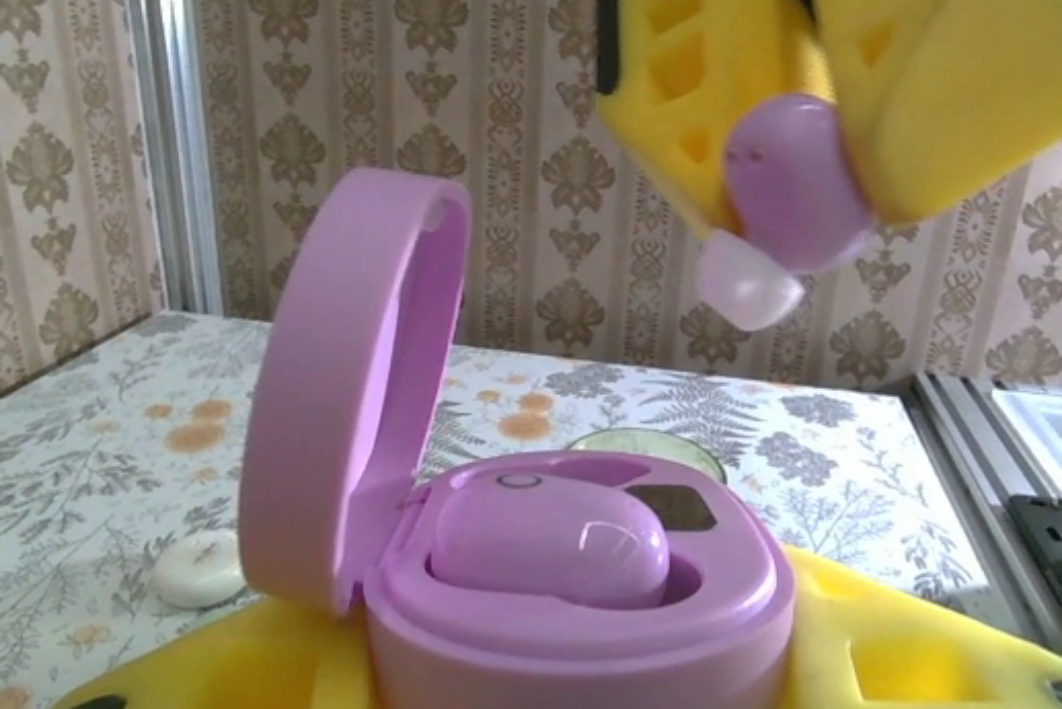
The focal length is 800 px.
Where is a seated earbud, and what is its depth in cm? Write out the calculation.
Position in the image: (518, 531)
Edges: (438, 520), (669, 556)
Size in pixels = √((669 - 438)² + (556 - 520)²) = 234 px
Actual size ≈ 2.1 cm
Depth = focal length · actual size / size in pixels = 800 · 2.1 / 234 = 7.2 cm
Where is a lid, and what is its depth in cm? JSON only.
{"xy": [360, 342], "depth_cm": 5.6}
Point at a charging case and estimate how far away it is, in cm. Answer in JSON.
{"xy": [514, 695], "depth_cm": 5.7}
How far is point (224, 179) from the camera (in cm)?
79.8
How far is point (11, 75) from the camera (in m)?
0.61
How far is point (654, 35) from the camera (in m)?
0.12
